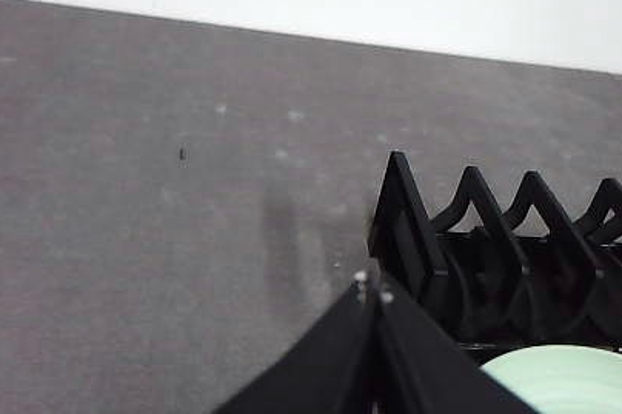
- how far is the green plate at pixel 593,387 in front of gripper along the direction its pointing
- 0.211 meters.
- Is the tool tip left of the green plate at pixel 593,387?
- Yes.
